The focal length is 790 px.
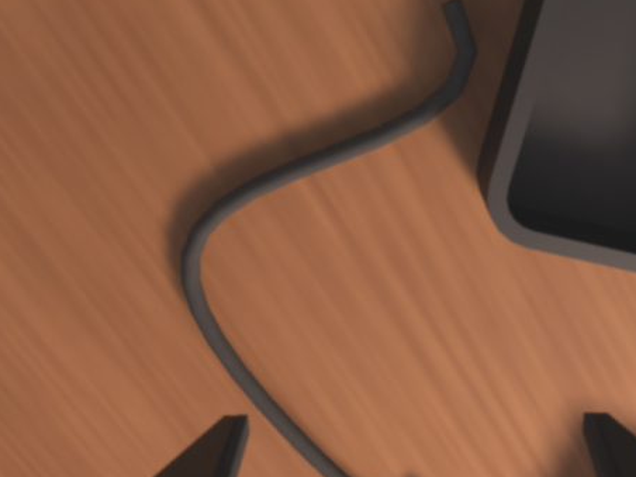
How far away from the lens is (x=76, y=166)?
239 millimetres

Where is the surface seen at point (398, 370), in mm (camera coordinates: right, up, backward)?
(27, -43, -258)

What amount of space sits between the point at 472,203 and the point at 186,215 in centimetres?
8.7

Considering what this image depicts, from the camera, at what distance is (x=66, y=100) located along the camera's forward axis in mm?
232

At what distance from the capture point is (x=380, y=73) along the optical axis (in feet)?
0.732

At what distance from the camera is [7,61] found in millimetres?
229

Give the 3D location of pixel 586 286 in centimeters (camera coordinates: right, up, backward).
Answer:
(8.4, -1.5, -24.3)

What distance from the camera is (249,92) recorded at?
228 millimetres

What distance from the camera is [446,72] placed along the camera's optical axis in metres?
0.222

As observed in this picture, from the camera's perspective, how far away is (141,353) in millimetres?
261

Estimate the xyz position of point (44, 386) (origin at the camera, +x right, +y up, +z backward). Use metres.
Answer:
(-0.088, -0.048, -0.267)

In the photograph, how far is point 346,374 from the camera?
25.9 cm

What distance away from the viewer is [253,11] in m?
0.219
